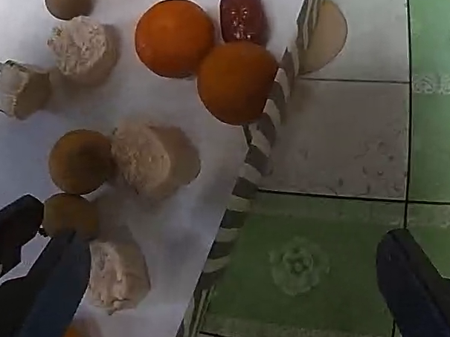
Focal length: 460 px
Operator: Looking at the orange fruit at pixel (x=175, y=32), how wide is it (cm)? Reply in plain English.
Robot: I'd put it at 3.0 cm.
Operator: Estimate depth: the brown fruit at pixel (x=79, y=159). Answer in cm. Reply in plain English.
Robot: 17.8 cm.
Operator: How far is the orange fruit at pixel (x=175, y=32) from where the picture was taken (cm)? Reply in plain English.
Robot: Estimated at 17.2 cm.
